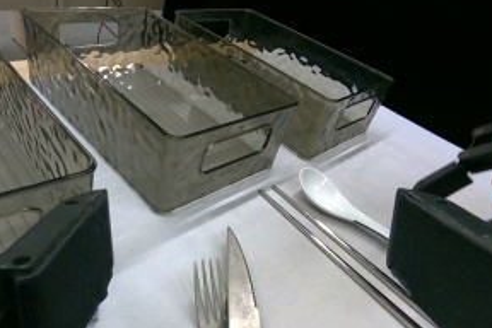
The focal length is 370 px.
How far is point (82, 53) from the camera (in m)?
0.45
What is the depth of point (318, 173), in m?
0.36
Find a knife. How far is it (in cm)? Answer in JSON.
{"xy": [243, 315], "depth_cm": 23.4}
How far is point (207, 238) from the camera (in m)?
0.29
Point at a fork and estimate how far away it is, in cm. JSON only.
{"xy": [210, 284], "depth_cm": 26.0}
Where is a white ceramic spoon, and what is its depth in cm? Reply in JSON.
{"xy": [323, 195], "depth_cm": 35.0}
